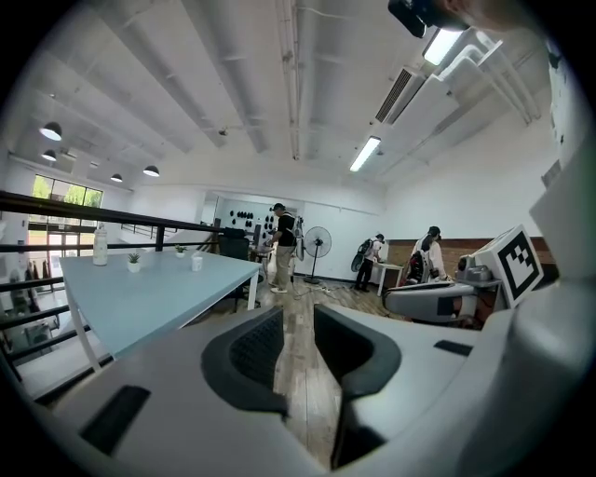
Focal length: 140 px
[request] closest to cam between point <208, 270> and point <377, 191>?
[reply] point <208, 270>
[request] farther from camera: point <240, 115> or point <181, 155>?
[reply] point <181, 155>
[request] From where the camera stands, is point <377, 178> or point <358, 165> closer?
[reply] point <358, 165>
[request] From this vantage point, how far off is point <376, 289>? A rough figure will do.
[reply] about 3.5m
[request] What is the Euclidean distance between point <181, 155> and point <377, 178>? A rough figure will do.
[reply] about 6.8m
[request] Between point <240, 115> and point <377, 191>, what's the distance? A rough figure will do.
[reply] about 4.2m
